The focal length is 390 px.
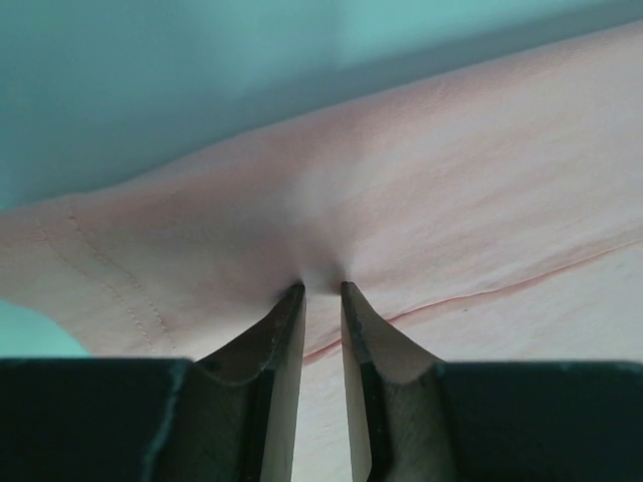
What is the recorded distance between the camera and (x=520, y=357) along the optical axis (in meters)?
0.23

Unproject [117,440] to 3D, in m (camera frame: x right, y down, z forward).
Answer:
(-0.016, 0.015, 0.031)

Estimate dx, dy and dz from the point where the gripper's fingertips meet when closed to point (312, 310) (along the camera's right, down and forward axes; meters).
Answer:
(-0.003, 0.009, 0.007)

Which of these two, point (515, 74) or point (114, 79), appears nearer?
point (114, 79)

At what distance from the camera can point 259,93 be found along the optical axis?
10.0cm

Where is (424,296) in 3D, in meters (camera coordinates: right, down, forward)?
(0.043, 0.023, 0.170)

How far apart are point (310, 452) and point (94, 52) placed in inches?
8.79

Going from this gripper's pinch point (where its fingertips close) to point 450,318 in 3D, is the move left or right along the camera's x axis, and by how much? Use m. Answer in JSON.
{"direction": "right", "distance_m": 0.061}

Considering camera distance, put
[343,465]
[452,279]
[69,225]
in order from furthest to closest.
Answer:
[343,465], [452,279], [69,225]

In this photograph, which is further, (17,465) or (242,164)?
(242,164)

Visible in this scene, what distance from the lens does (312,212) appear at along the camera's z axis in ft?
0.42

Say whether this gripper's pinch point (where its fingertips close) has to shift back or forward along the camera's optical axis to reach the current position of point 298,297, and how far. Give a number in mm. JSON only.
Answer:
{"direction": "back", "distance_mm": 23}

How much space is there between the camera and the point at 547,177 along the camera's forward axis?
0.485ft

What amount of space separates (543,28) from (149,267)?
13.8cm

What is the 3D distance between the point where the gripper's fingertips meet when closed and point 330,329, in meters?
0.03

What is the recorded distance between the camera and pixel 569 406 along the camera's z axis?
0.106 feet

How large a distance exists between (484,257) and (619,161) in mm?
63

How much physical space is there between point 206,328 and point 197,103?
0.08m

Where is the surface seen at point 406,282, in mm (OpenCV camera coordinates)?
(33, 16, 161)

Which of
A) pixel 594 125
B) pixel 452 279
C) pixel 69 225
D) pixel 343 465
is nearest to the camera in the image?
pixel 69 225

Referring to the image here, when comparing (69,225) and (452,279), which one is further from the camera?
(452,279)

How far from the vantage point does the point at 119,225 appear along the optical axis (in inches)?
4.43

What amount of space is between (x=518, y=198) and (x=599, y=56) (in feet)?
0.17

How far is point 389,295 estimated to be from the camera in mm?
164

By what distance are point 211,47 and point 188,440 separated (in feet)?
0.28

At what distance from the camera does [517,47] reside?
11.5cm

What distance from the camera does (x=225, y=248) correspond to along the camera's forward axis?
0.13 metres
